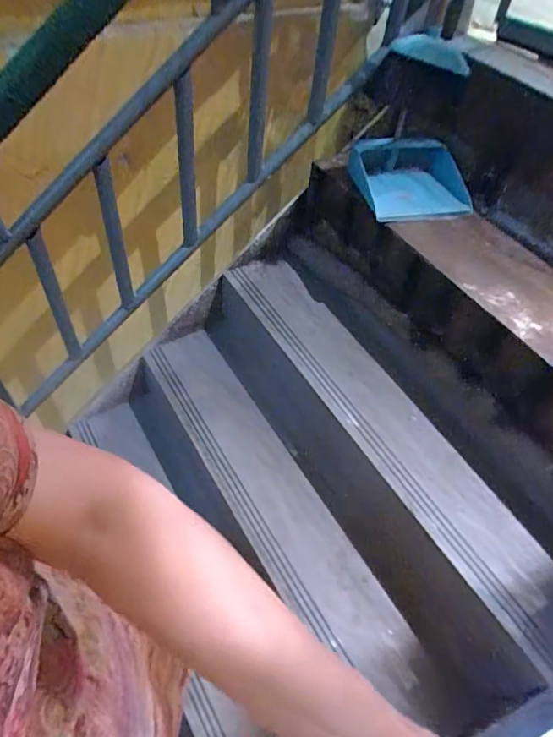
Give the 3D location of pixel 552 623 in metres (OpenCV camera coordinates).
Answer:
(0.459, 0.424, 0.805)

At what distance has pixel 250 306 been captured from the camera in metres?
1.302

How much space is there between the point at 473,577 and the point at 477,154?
0.836 metres

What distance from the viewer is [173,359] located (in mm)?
1330

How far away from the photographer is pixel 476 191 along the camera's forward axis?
1079mm

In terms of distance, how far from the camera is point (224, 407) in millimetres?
1293

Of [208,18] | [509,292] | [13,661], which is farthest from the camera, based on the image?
[509,292]

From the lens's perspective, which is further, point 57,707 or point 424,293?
point 424,293

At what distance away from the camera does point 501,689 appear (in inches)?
34.22

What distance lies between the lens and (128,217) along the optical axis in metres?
1.268

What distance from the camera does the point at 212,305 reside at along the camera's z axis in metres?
1.357

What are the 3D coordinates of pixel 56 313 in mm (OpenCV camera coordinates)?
(-481, -119, 1058)

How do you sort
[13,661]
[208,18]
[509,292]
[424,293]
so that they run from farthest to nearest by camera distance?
[424,293], [509,292], [208,18], [13,661]

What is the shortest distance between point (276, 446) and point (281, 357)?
0.223 meters

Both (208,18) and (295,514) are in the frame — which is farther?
(295,514)

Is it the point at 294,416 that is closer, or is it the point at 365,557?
the point at 365,557

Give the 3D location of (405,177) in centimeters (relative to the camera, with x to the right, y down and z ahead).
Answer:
(29.3, -43.5, 110.0)

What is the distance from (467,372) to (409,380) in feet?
0.448

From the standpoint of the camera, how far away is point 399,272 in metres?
1.102

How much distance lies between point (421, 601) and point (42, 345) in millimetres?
992

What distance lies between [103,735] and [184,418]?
87.5 cm

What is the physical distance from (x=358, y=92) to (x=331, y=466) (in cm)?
88.8

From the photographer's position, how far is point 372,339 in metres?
1.169
